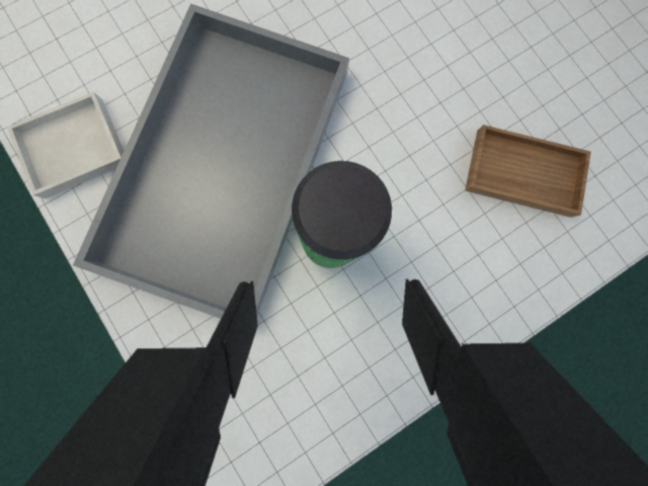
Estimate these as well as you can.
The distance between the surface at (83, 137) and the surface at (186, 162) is 4 in.
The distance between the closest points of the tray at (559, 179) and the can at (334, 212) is 4 in.
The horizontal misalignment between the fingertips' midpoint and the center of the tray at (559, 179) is 9 in.
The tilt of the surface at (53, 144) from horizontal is 0 deg.
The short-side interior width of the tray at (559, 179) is 2 in.
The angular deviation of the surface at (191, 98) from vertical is 90 deg.
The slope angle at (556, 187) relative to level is 0 deg.
